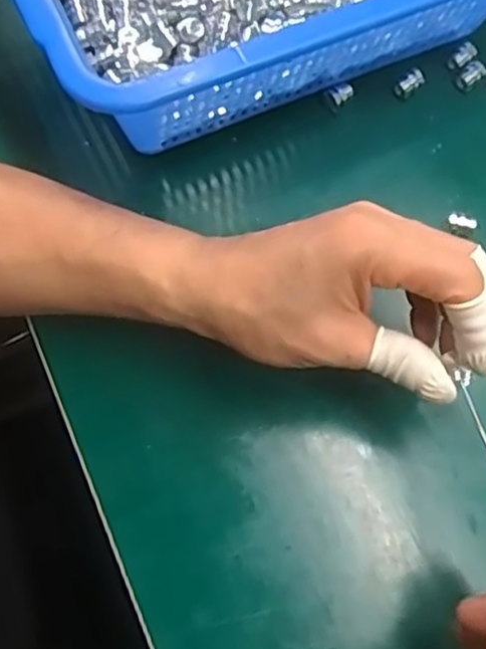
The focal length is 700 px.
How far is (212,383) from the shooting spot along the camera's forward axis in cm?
36.3

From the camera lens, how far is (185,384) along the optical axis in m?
0.362

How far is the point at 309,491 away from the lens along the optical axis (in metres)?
0.347

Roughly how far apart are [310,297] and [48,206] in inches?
5.40

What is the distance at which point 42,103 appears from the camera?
17.48 inches

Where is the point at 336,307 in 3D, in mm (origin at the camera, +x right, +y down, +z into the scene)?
(39, -7, 295)

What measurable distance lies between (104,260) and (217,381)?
8.7 centimetres

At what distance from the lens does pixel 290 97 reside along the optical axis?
41.6cm

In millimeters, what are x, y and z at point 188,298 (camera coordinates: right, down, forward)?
(-24, -12, 311)

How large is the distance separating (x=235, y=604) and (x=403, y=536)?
0.085 m

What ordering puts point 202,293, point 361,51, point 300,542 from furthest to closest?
point 361,51 > point 300,542 > point 202,293

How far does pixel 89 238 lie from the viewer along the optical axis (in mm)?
324

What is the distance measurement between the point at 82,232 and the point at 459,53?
10.78 inches

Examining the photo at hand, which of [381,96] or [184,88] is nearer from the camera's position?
[184,88]

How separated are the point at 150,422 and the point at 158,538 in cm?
5.6

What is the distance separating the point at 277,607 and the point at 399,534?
2.61 inches

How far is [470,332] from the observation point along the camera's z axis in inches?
11.30

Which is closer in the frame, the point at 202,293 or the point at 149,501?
the point at 202,293

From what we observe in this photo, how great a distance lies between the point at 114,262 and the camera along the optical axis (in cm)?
32.0

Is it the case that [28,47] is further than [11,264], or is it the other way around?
[28,47]

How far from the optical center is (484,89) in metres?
0.438

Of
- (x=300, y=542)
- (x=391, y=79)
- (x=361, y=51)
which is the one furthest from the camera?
(x=391, y=79)

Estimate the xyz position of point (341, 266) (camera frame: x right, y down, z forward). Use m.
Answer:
(0.040, -0.024, 0.286)
